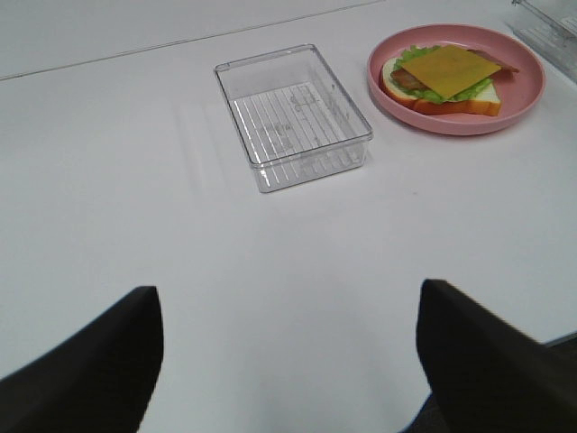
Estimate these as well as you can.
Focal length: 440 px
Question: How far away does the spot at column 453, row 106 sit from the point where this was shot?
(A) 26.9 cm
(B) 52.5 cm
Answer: (B) 52.5 cm

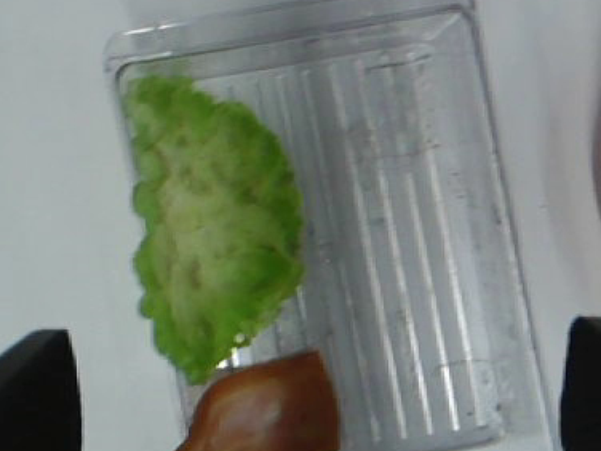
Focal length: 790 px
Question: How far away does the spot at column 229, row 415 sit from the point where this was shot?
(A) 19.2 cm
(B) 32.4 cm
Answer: (B) 32.4 cm

